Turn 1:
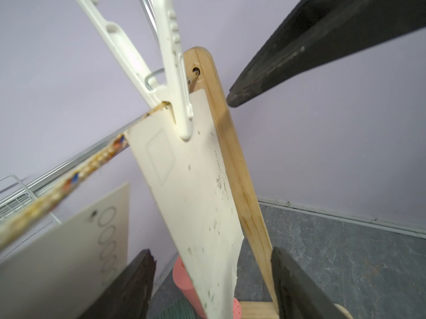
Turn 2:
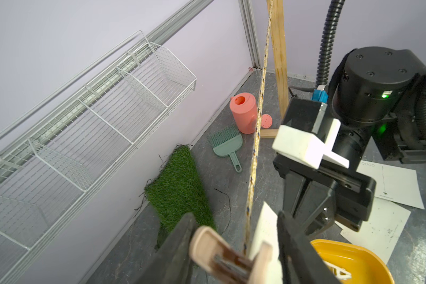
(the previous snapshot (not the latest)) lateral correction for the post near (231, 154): Right
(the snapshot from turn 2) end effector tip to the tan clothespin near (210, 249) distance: 0.8 inches
